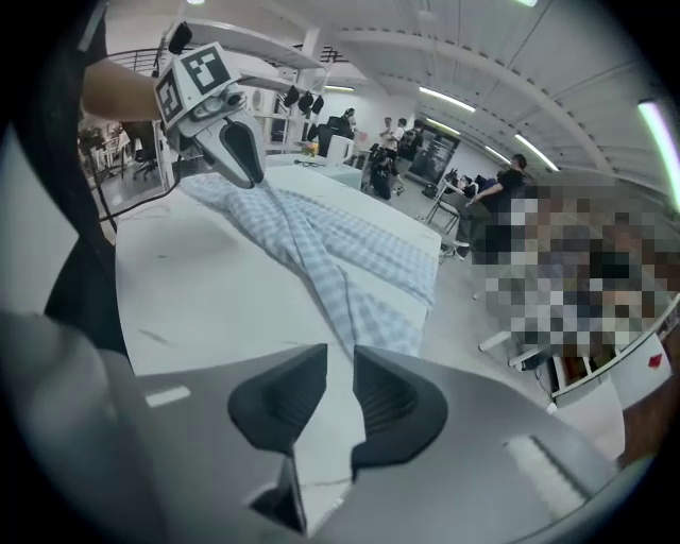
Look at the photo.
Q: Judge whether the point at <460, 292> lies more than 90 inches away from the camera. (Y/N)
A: N.
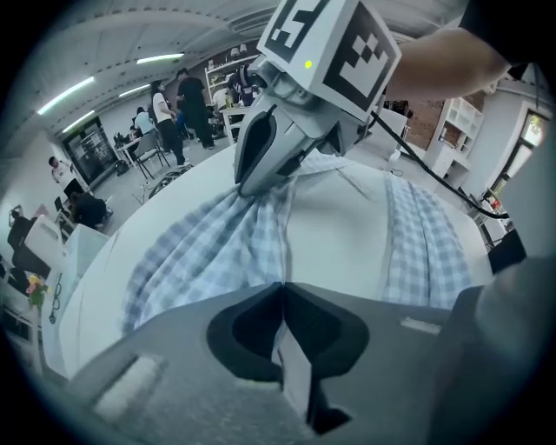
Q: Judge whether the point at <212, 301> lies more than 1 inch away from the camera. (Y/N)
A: Y.
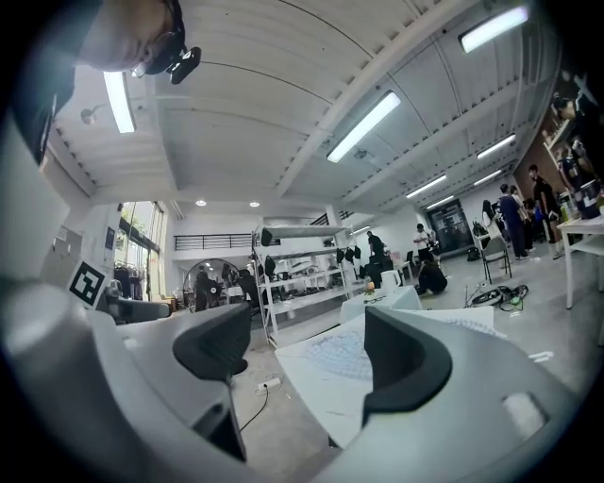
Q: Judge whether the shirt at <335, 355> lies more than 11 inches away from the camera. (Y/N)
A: Y.
